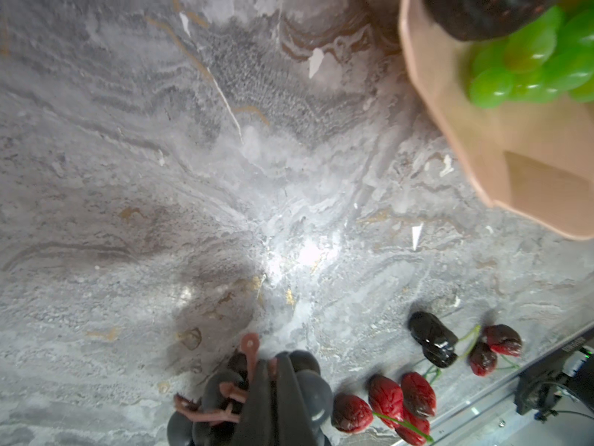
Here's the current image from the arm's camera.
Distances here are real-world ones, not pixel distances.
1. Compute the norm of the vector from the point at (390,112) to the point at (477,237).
13.9cm
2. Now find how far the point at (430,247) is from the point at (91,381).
23.7cm
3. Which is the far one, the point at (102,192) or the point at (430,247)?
the point at (430,247)
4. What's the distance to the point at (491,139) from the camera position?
17.0cm
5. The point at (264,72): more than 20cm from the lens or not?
no
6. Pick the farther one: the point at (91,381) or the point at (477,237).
the point at (477,237)
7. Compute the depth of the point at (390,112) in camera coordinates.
15.7cm
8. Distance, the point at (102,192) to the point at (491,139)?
22.0cm
